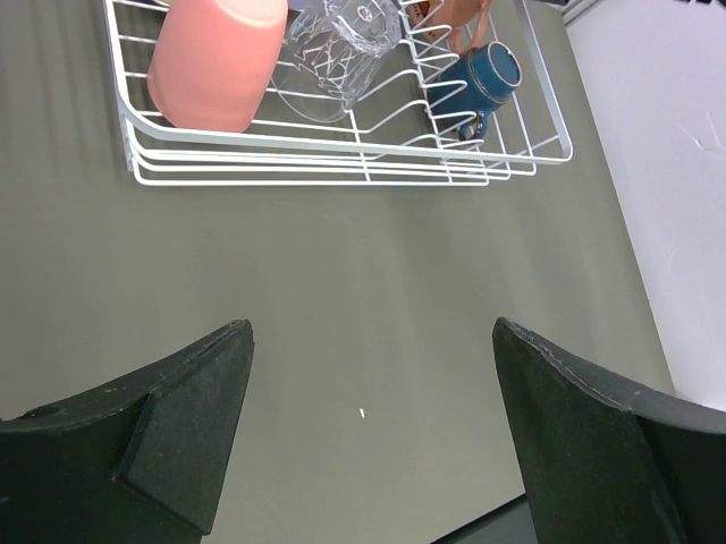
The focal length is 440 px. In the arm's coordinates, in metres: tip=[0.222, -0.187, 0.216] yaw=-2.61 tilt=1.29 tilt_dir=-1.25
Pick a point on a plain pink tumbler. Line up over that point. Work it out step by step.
Plain pink tumbler: pixel (216, 62)
Going straight down, the gripper lands at: (212, 383)
Offset right in the image ≈ -0.047 m
Offset up in the image ≈ 0.168 m
Image right, in the arm's axes = (cos(yaw), sin(yaw)) = (cos(-2.61), sin(-2.61)) = (-0.862, -0.507)
Image up, in the arm's axes = (-sin(yaw), cos(yaw)) = (0.507, -0.862)
Move = offset right × image right + offset up × image up = -0.047 × (-0.862, -0.507) + 0.168 × (0.507, -0.862) = (0.126, -0.121) m
New position = tip + move = (0.222, -0.187) + (0.126, -0.121) = (0.348, -0.308) m
Length of the move = √(0.126² + (-0.121)²) = 0.175 m
Already lined up (within 0.02 m)? 0.175 ≥ 0.02, so no
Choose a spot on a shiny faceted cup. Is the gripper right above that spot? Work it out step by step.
Shiny faceted cup: pixel (340, 51)
Going straight down, the gripper lands at: (212, 383)
Offset right in the image ≈ 0.035 m
Offset up in the image ≈ 0.225 m
Image right, in the arm's axes = (cos(yaw), sin(yaw)) = (cos(-2.61), sin(-2.61)) = (-0.862, -0.507)
Image up, in the arm's axes = (-sin(yaw), cos(yaw)) = (0.507, -0.862)
Move = offset right × image right + offset up × image up = 0.035 × (-0.862, -0.507) + 0.225 × (0.507, -0.862) = (0.084, -0.212) m
New position = tip + move = (0.222, -0.187) + (0.084, -0.212) = (0.306, -0.399) m
Length of the move = √(0.084² + (-0.212)²) = 0.228 m
Lined up (within 0.02 m)? 0.228 ≥ 0.02, so no
